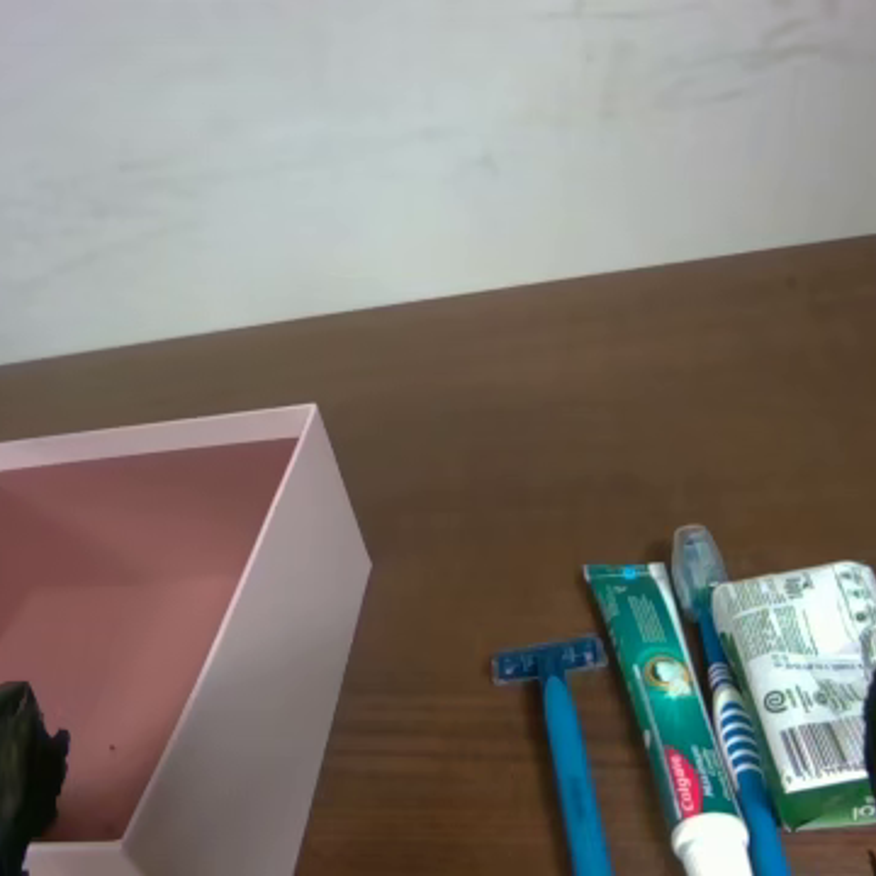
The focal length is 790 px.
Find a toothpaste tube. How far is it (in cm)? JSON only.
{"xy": [709, 838], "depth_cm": 21.9}
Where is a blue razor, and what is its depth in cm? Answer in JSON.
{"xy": [541, 665], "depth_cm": 29.6}
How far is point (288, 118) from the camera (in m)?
0.571
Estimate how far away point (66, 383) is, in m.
0.658
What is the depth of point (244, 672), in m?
0.240
